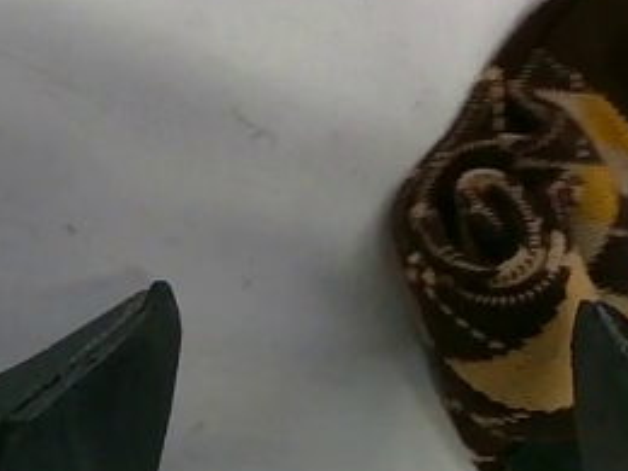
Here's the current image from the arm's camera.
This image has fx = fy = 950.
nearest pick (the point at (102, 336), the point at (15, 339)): point at (102, 336)
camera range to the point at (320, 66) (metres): 0.172
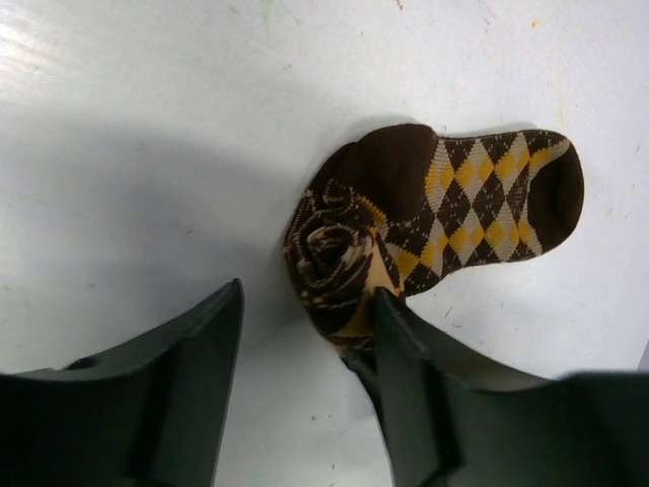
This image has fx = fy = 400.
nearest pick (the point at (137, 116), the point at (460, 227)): point at (137, 116)
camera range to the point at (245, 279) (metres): 0.163
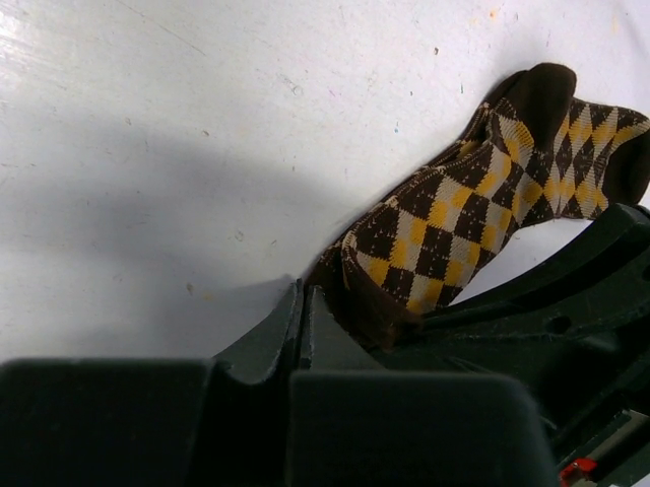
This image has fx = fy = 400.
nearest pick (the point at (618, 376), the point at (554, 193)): point at (618, 376)
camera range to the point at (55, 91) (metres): 0.099
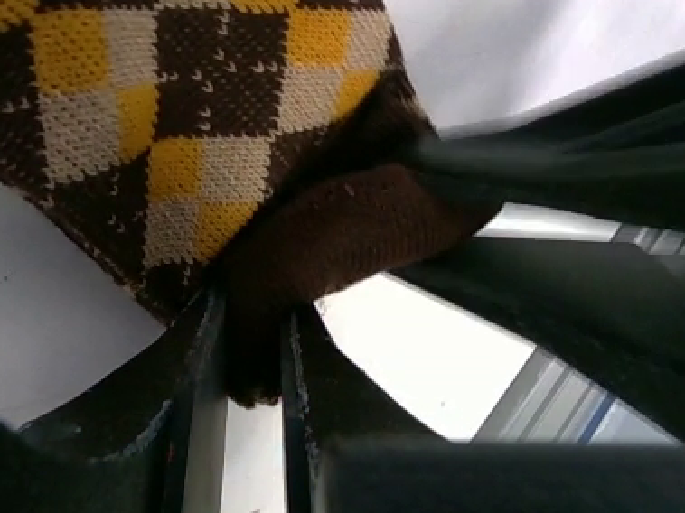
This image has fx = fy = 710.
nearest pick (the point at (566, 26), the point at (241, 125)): point at (241, 125)
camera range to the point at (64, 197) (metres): 0.112
